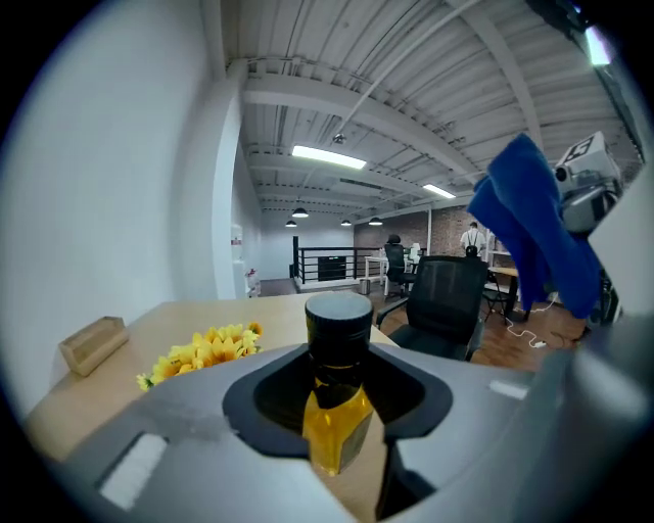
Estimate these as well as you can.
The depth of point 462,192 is 3.20 metres.
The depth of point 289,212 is 5.22 metres.
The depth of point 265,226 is 5.11 metres.
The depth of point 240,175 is 2.50 metres.
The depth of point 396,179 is 3.82 metres.
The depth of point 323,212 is 5.30 metres.
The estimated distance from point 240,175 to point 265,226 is 2.70 metres.
